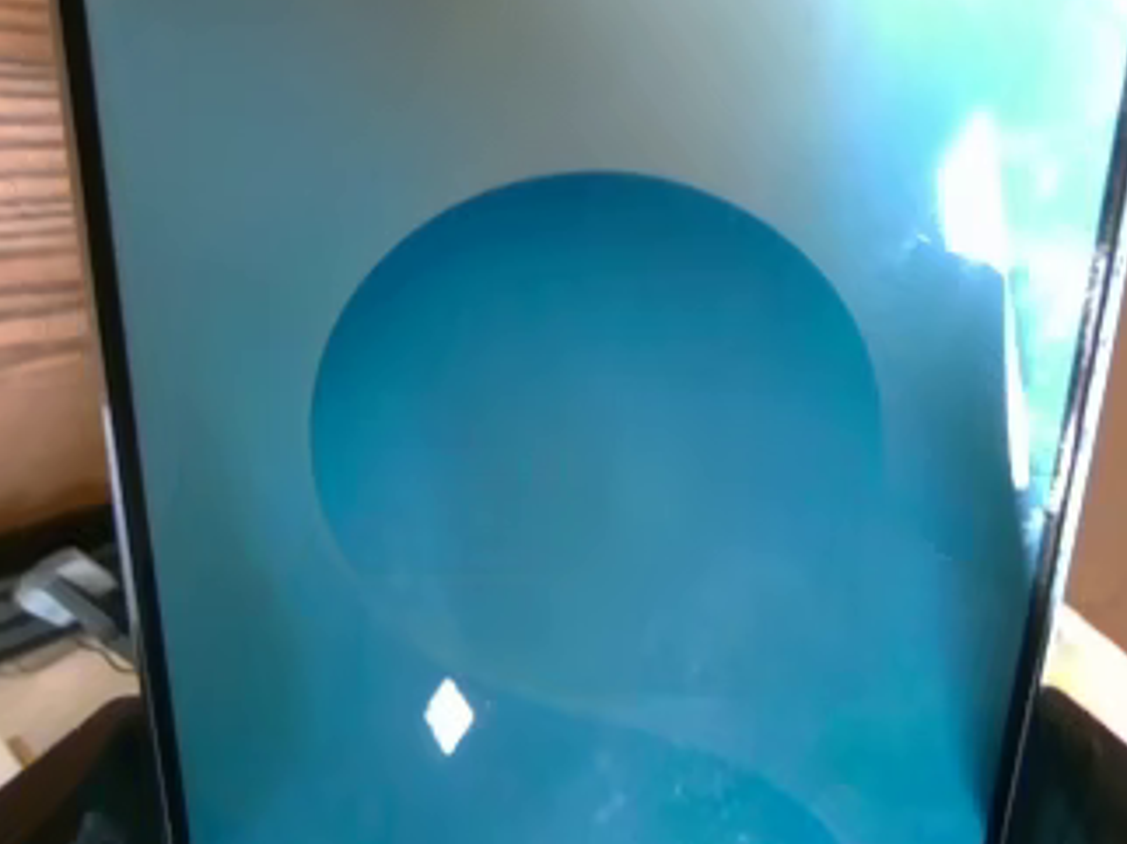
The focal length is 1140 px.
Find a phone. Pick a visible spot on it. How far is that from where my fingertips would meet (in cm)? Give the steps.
Where the fingertips would meet: pixel (572, 754), depth ~ 9.5 cm
Phone: pixel (617, 47), depth ~ 7.0 cm
Ahead = object depth - fingertip depth = 7.0 - 9.5 = -2.5 cm
Right of the fingertips ~ 0.3 cm
Down from the fingertips ~ -5.2 cm
Total distance = sqrt(ahead**2 + right**2 + down**2) = sqrt((-2.5)**2 + 0.3**2 + (-5.2)**2) = 5.8 cm
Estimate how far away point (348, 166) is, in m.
0.072
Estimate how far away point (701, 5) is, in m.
0.069
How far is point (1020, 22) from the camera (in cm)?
7.0
